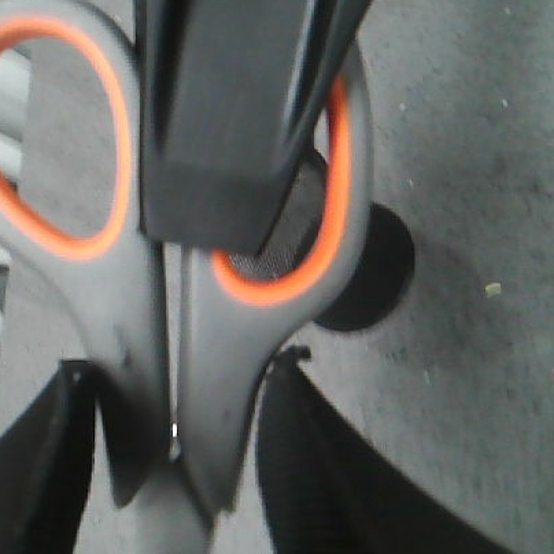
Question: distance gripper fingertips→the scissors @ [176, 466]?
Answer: My estimate: 11 millimeters.

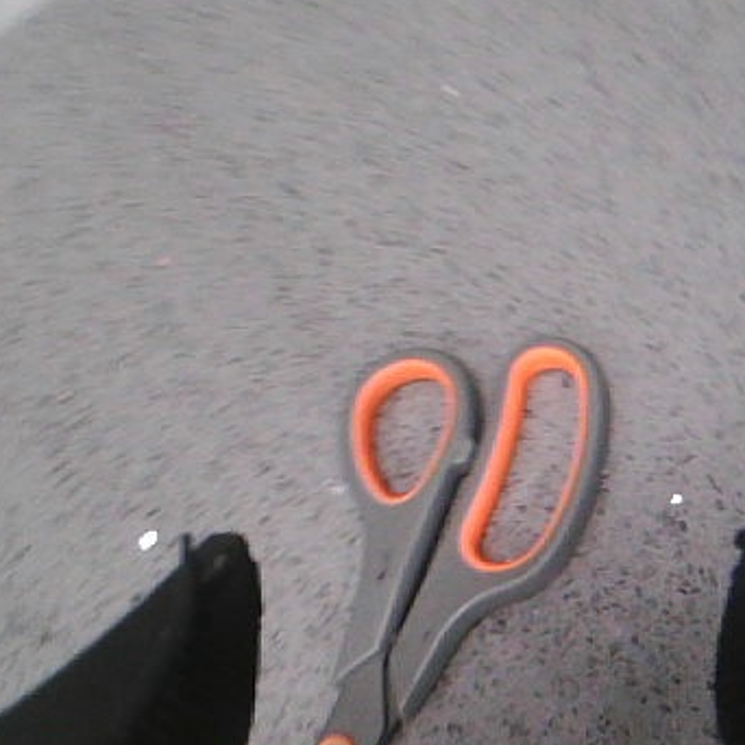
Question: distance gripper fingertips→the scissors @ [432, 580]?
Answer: My estimate: 163 millimeters.

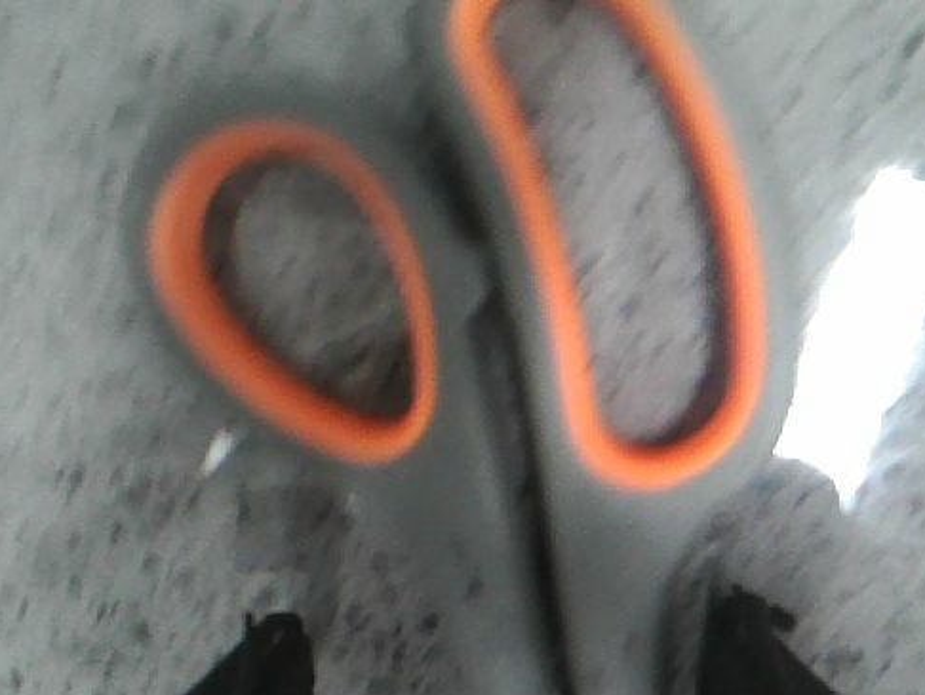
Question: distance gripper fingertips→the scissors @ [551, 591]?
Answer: My estimate: 13 millimeters.

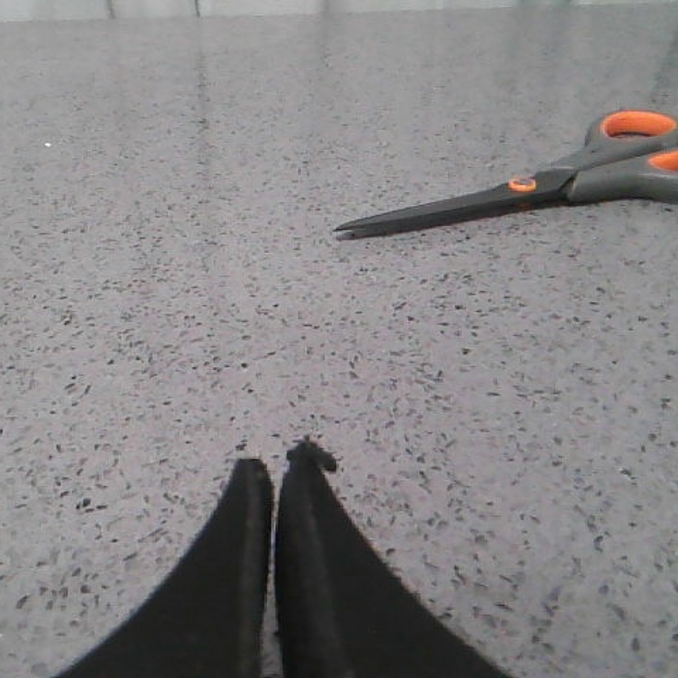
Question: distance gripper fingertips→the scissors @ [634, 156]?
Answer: My estimate: 263 millimeters.

